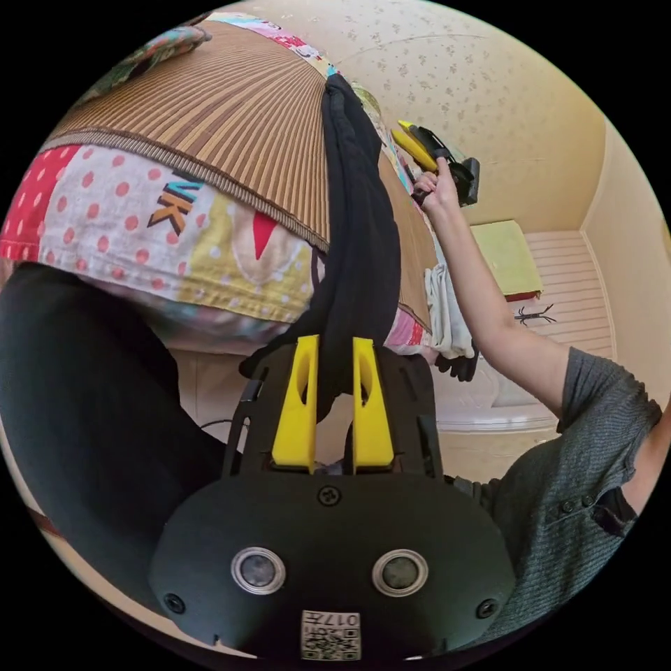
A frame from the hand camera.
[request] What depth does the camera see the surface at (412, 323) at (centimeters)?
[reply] 43.4 centimeters
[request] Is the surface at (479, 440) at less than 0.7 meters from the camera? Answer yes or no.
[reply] no
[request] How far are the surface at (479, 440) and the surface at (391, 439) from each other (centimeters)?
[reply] 166.6 centimeters
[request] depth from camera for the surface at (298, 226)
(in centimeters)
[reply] 14.7 centimeters
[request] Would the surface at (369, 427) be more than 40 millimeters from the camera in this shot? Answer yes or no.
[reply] yes
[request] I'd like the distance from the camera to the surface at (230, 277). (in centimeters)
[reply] 12.2 centimeters
